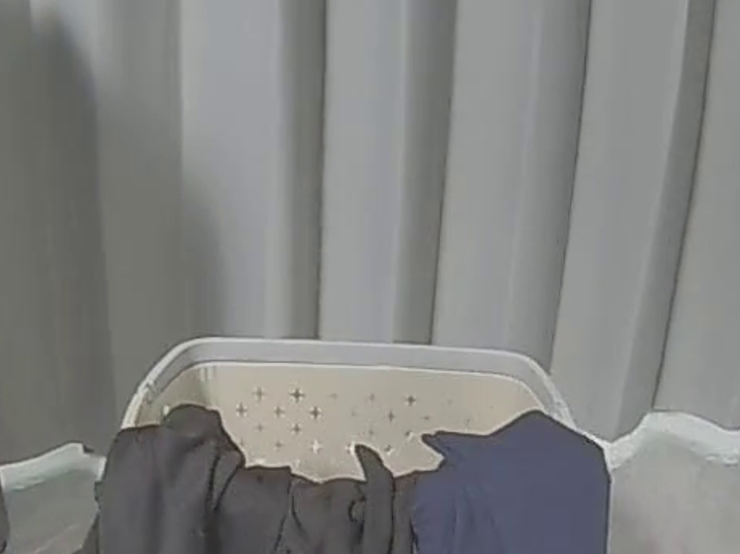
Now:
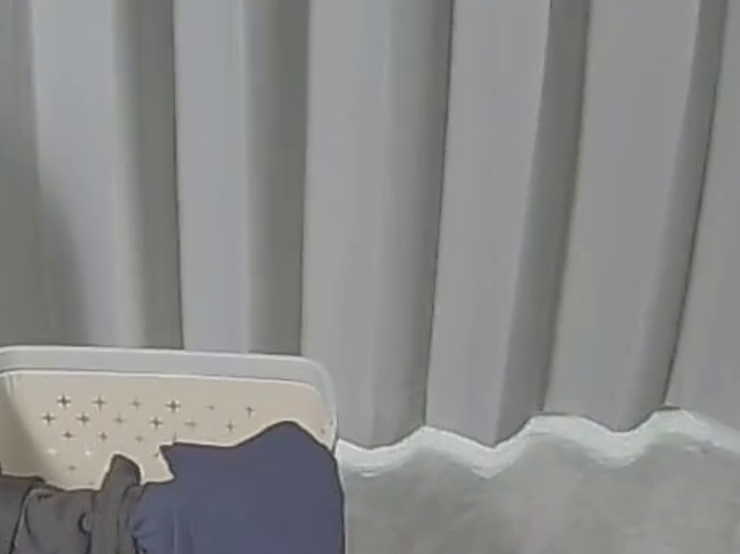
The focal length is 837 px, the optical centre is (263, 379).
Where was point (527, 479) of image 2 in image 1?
[648, 473]
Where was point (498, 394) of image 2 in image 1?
[621, 391]
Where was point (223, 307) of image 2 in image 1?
[369, 305]
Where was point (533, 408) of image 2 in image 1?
[648, 406]
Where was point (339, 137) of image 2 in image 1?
[483, 138]
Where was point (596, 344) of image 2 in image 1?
[709, 343]
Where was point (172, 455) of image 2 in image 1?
[438, 443]
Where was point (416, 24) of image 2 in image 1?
[562, 31]
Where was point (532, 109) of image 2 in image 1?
[666, 116]
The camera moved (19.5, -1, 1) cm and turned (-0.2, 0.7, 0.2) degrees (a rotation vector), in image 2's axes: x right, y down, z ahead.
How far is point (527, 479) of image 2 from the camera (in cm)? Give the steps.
Same point in image 1: (648, 473)
Lens distortion: too large to triangulate
Depth by eye ≈ 127.9 cm
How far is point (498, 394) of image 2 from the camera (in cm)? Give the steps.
Same point in image 1: (621, 391)
Lens distortion: too large to triangulate
Depth by eye ≈ 129.0 cm
